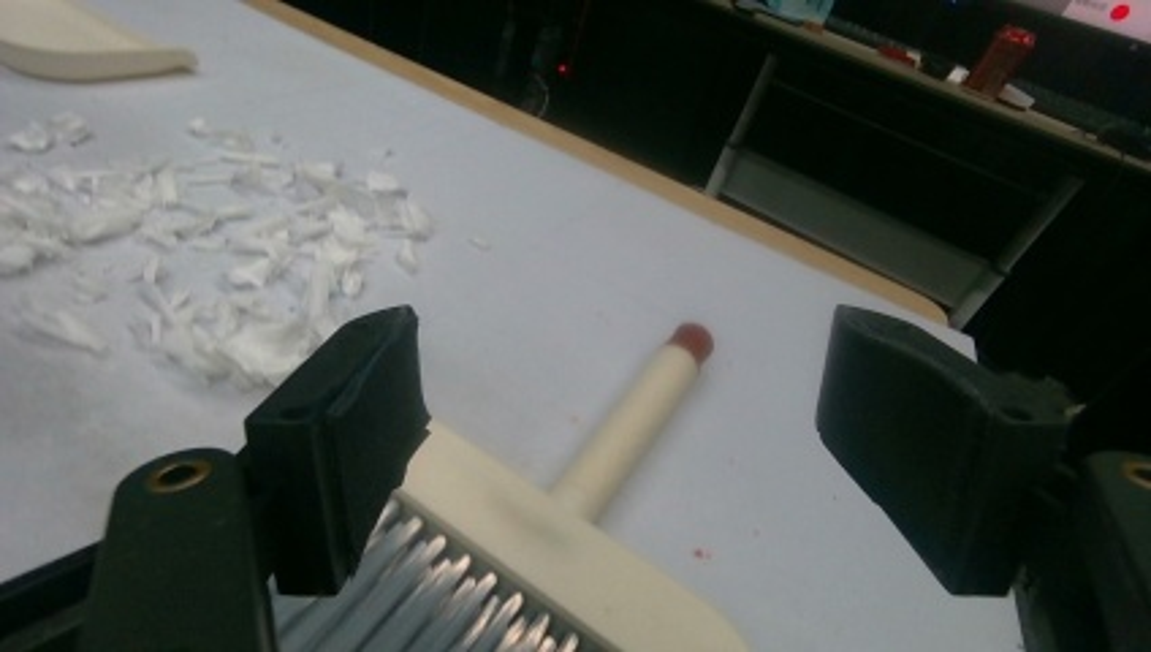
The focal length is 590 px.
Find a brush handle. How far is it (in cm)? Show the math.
Position in the image: (631, 419)
Opposite edges: (617, 404), (656, 433)
Apparent size = √((656 - 617)² + (433 - 404)²) = 49 px
True size ≈ 2.2 cm
Depth = focal length × true size / apparent size = 590 × 2.2 / 49 = 26.5 cm
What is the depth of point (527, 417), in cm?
25.2
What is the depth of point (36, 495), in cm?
17.5
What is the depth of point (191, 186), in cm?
31.7
